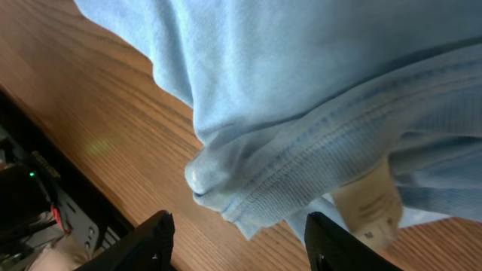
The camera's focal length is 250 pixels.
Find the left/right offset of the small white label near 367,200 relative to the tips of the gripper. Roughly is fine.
Right 5 centimeters
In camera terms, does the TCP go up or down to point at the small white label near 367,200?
Up
